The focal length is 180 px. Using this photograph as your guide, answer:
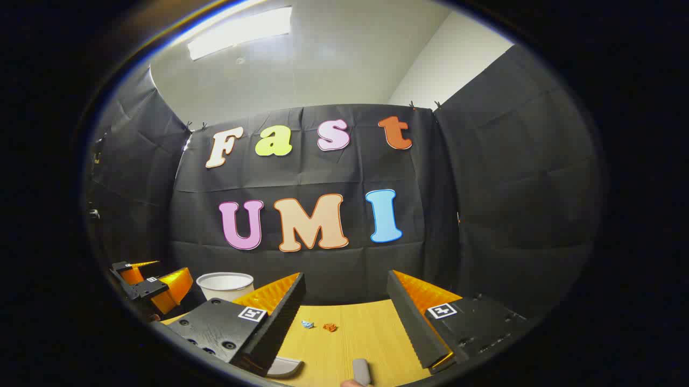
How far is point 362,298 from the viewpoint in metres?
0.81

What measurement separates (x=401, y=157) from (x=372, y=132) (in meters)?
0.26

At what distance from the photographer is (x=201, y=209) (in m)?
0.81

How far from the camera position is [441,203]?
3.116ft

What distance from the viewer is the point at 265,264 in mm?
797

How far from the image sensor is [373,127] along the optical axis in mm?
1016

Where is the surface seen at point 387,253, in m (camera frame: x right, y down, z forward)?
(0.225, 0.344, 0.865)

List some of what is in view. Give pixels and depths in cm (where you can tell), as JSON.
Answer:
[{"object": "bin", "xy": [225, 285], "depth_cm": 51.4}, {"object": "orange scrap", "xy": [330, 327], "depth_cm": 51.9}, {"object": "blue scrap", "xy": [308, 324], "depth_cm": 52.9}, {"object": "dustpan", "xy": [282, 366]}]

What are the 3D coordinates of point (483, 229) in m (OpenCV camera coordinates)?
(0.793, 0.206, 0.745)

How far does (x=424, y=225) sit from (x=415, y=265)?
0.896 feet

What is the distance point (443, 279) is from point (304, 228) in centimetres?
93.8

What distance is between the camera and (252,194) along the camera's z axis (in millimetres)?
871

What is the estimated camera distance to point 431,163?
0.99 meters

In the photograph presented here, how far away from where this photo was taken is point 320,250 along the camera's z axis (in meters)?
0.84

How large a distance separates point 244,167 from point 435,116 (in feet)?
4.68
